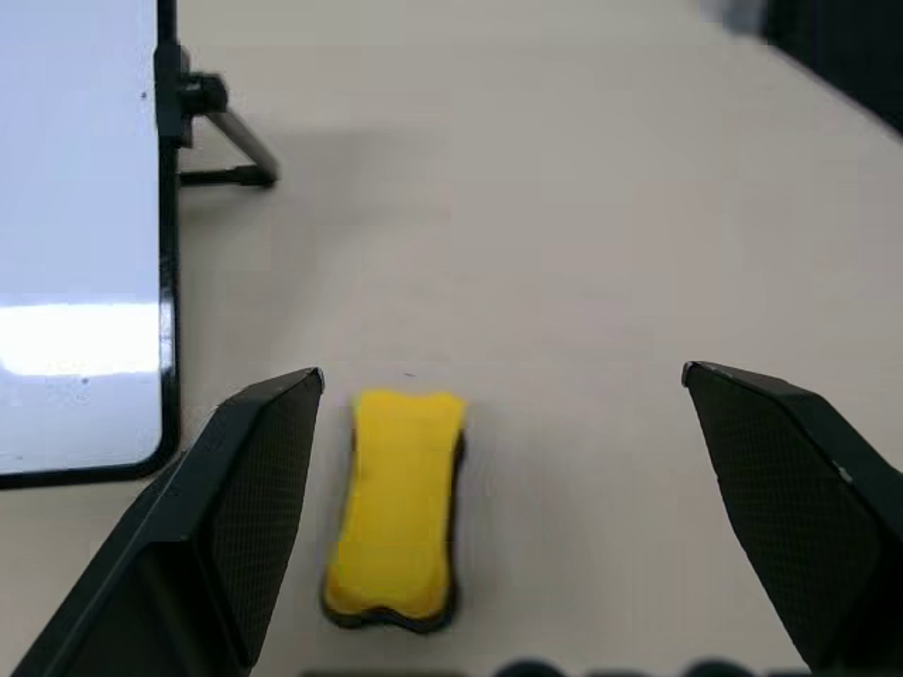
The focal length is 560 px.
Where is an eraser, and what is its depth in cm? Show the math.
Location: (397, 505)
Opposite edges: (387, 623), (399, 392)
Span in pixels = sqrt((399 - 387)^2 + (623 - 392)^2) = 231 px
Real span: about 6.8 cm
Depth = focal length * real span / span in pixels = 560 * 6.8 / 231 = 16.5 cm
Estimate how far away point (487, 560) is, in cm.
16.3
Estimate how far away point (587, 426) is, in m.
0.189
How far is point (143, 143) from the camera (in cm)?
18.8
